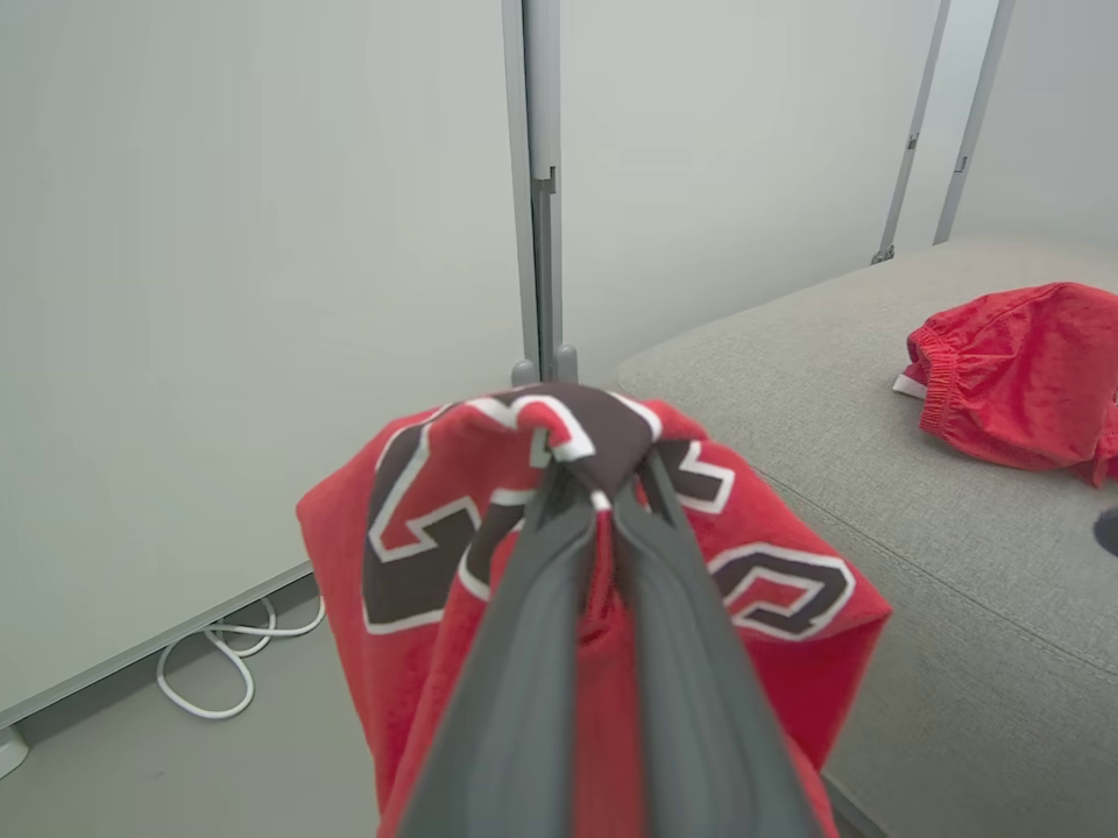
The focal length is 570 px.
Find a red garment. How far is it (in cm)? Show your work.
Location: (1030, 359)
Edge pixels: (1034, 469), (1055, 284)
Apparent size = √((1055 − 1034)² + (469 − 284)²) = 186 px
Physical size ≈ 13.2 cm
Depth = focal length × physical size ÷ apparent size = 570 × 13.2 ÷ 186 = 40.5 cm
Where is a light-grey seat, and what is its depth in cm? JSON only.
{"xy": [1004, 740], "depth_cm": 32.5}
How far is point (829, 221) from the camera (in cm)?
125.0
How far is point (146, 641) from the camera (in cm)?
60.1
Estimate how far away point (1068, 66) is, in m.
1.082
